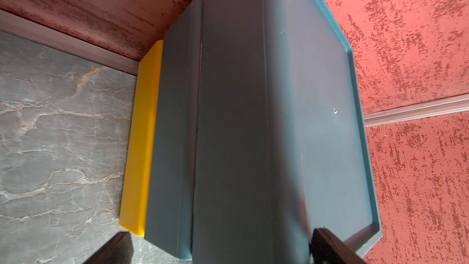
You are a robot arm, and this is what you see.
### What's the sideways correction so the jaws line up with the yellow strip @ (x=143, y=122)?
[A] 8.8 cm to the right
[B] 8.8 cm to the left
B

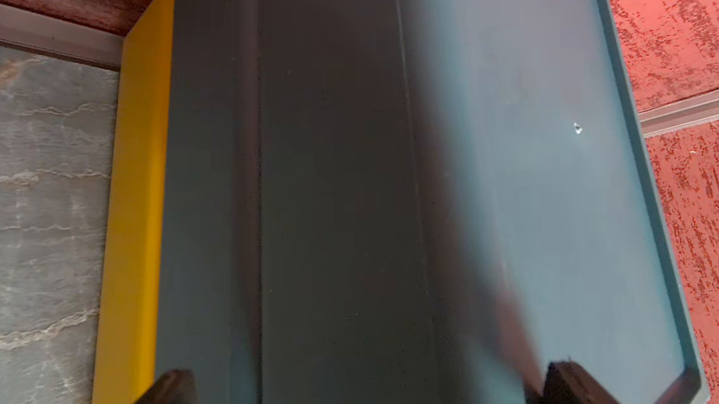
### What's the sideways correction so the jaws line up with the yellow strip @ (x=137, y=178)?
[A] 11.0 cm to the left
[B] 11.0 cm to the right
A

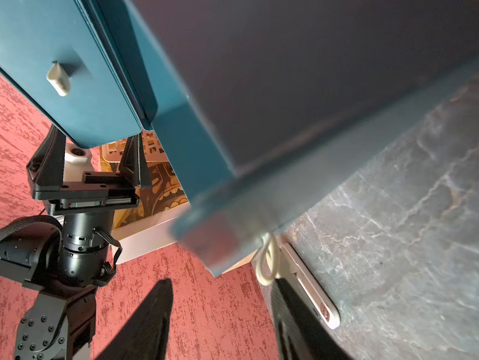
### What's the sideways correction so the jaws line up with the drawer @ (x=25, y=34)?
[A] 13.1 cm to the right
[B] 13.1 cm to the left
B

